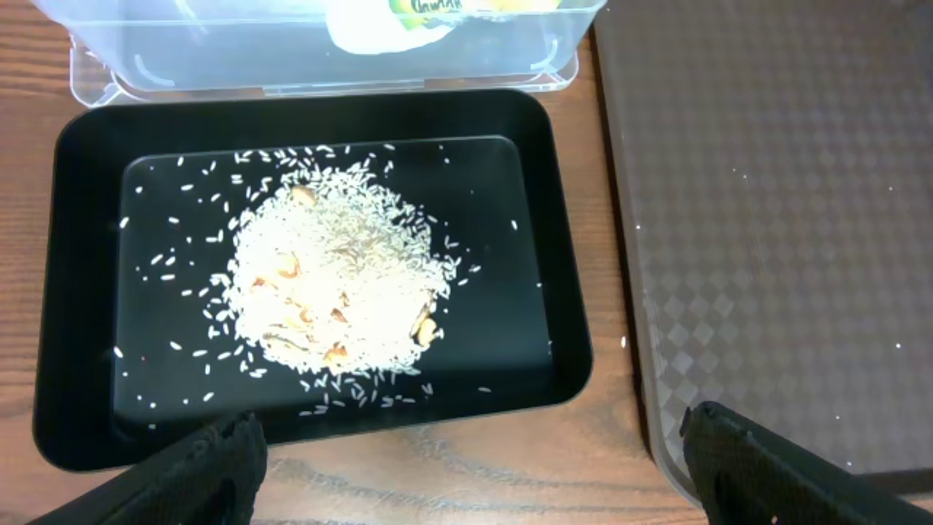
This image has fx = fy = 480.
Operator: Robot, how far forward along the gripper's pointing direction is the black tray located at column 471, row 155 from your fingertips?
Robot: ~9.7 inches.
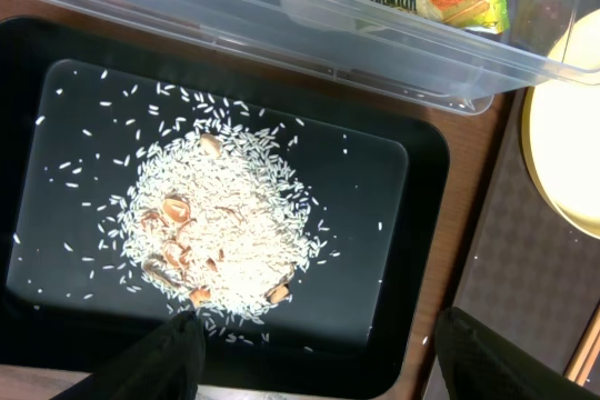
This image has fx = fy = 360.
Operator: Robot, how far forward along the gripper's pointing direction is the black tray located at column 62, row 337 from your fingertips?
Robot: ~3.8 inches.
